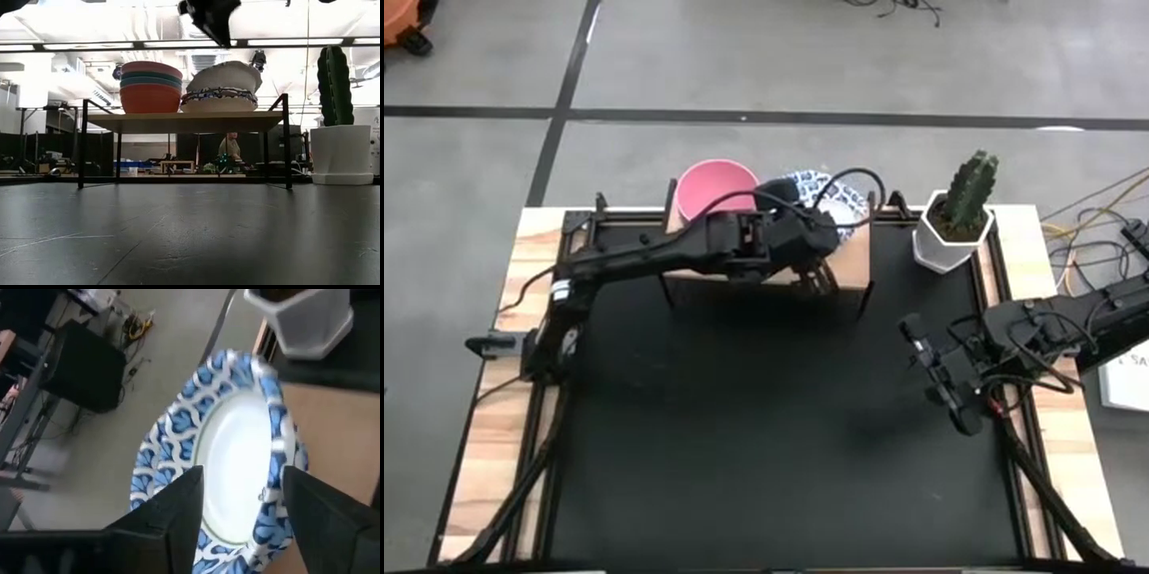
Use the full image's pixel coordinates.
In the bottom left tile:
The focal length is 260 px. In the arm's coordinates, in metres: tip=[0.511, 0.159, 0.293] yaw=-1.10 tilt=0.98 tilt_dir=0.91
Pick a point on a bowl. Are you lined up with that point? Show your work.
Bowl: at (230, 448)
Spot straight below the gripper: (355, 540)
Offset right in the image: about -0.072 m
Offset up in the image: about 0.075 m
Image right, in the arm's axes = (cos(yaw), sin(yaw)) = (cos(-1.10), sin(-1.10)) = (0.454, -0.891)
Image up, in the arm's axes = (-sin(yaw), cos(yaw)) = (0.891, 0.454)
Move = offset right * image right + offset up * image up = -0.072 * (0.454, -0.891) + 0.075 * (0.891, 0.454) = (0.034, 0.098) m
Goal = tip + move = (0.511, 0.159) + (0.034, 0.098) = (0.545, 0.257) m
Length of the move = sqrt(0.034^2 + 0.098^2) = 0.104 m
Lined up (within 0.02 m)? 0.104 >= 0.02, so no
